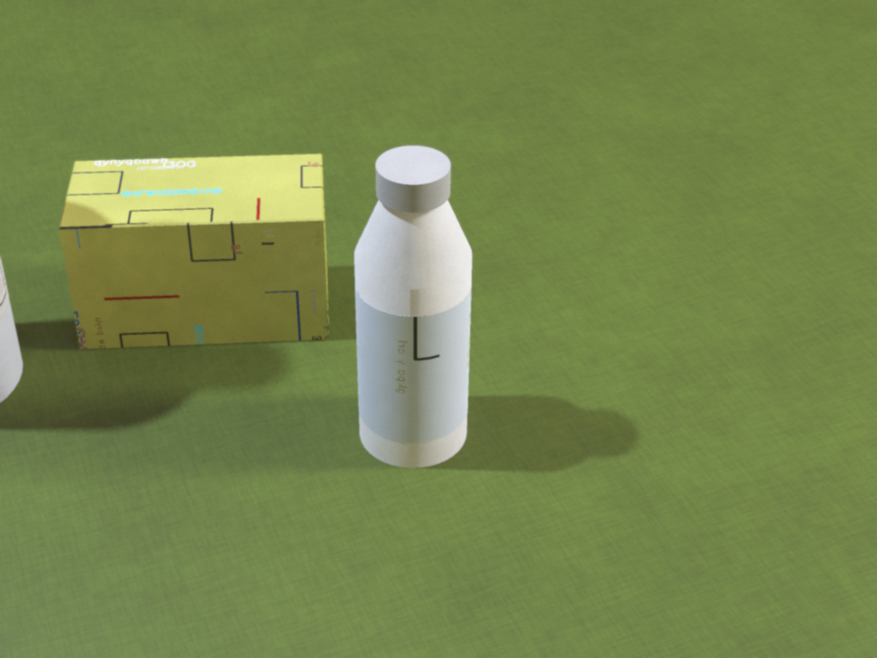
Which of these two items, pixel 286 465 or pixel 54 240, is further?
pixel 54 240

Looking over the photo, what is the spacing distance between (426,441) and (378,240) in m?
0.101

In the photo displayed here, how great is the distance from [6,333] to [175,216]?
9.5 cm

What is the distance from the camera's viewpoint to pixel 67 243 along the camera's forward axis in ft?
2.196

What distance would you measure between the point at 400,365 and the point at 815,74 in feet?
1.528

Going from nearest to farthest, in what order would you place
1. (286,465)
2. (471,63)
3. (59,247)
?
(286,465) → (59,247) → (471,63)

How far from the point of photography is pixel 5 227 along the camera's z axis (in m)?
0.793

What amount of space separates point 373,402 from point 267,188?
13.0 cm

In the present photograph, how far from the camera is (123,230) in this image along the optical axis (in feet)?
2.189

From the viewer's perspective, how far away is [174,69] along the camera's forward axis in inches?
37.09

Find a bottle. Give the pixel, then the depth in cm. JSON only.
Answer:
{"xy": [413, 314], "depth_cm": 59.1}

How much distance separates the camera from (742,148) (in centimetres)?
86.9

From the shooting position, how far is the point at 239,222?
0.670 metres

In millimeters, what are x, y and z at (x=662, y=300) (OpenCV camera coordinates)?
(116, -15, 745)

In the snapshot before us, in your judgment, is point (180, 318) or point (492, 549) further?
point (180, 318)

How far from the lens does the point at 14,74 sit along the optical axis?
0.934m

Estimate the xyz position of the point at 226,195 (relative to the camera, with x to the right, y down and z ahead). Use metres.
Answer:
(-0.101, -0.064, 0.687)

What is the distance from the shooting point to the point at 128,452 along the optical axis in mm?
649
